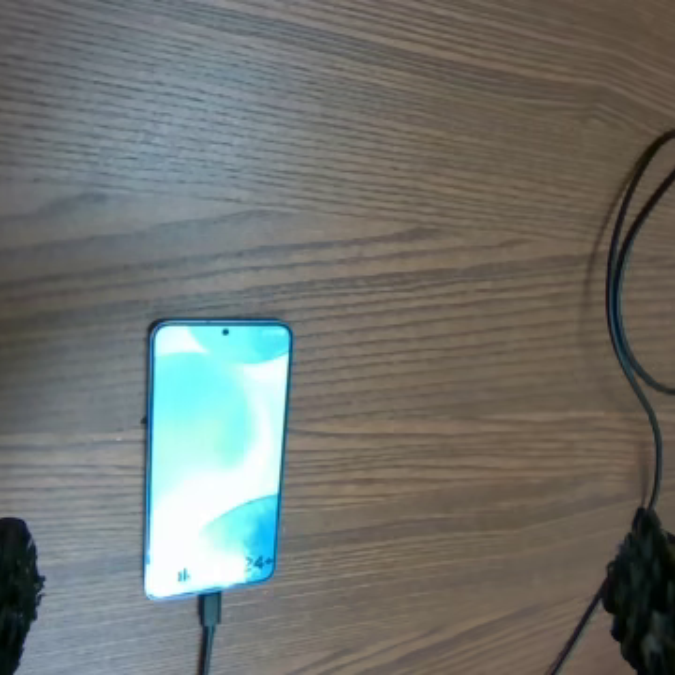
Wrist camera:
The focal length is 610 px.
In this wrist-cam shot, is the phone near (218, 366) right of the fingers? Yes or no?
no
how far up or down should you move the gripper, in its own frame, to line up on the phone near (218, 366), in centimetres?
down by 8.1 cm
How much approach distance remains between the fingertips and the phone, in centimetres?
20.9 cm
